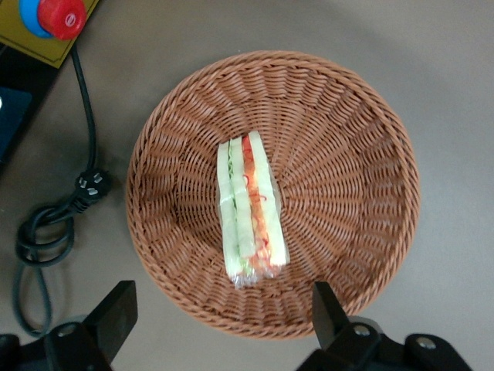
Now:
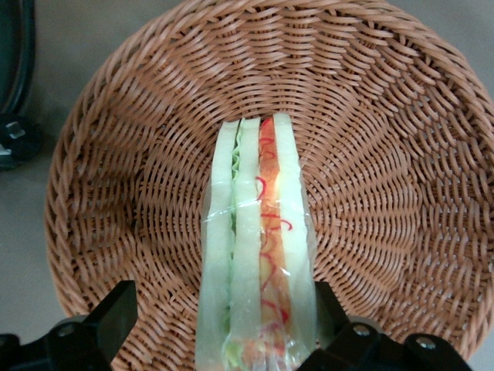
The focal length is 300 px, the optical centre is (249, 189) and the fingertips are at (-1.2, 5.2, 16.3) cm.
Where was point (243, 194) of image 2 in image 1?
[237, 186]
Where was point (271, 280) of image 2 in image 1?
[257, 227]
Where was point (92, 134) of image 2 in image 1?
[144, 171]
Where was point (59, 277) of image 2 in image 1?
[144, 257]
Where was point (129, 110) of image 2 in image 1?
[161, 150]
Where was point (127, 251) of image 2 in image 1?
[178, 237]
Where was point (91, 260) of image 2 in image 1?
[159, 245]
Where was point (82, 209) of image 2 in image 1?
[147, 216]
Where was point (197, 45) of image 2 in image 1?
[193, 103]
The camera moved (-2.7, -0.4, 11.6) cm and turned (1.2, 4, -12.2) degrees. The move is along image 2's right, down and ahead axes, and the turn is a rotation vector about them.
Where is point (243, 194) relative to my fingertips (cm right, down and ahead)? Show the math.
Match in image 1: (237, 186)
Lens distortion: small
With the camera's turn undone = (237, 186) rotated by (-1.2, -4, 12.2) degrees = (216, 188)
Parallax in x = 216 - 243 = -27 px
Pixels from centre = 216 - 249 = -33 px
Depth = (focal length · move right - pixels from centre · move ahead) / parallax = (300 · (-2.7) - (-33) · 11.6) / (-27) = (-810 - (-382.8)) / (-27) = -427.2 / (-27) = 15.8 cm
Right of the camera = (x - centre x) · depth / focal length = (243 - 249) · 15.8 / 300 = -0.3 cm
Down from the camera = (y - centre y) · depth / focal length = (194 - 189) · 15.8 / 300 = 0.3 cm
Offset = (right, down, depth) - fingertips = (-0.3, 0.3, 15.8) - (-1.2, 5.2, 16.3) = (0.9, -4.9, -0.5) cm
Between the fingers? no
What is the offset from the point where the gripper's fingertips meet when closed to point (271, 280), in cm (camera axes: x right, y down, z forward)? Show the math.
Match in image 1: (257, 227)
Lens distortion: small
With the camera's turn undone = (257, 227) rotated by (-1.2, -4, 12.2) degrees = (227, 232)
Parallax in y = 232 - 280 = -48 px
Pixels from centre = 232 - 189 = 43 px
Depth = (focal length · move down - pixels from centre · move ahead) / parallax = (300 · (-0.4) - 43 · 11.6) / (-48) = (-120 - 498.8) / (-48) = -618.8 / (-48) = 12.9 cm
Right of the camera = (x - centre x) · depth / focal length = (271 - 249) · 12.9 / 300 = 0.9 cm
Down from the camera = (y - centre y) · depth / focal length = (280 - 189) · 12.9 / 300 = 3.9 cm
Offset = (right, down, depth) - fingertips = (0.9, 3.9, 12.9) - (-1.2, 5.2, 16.3) = (2.1, -1.3, -3.4) cm
Between the fingers? no
